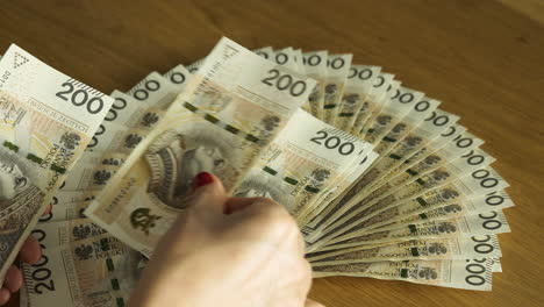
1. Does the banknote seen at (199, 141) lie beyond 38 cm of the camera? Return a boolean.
True
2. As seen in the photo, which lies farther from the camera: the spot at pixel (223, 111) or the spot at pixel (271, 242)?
The spot at pixel (223, 111).
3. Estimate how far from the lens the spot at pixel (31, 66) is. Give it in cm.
52.8 cm.
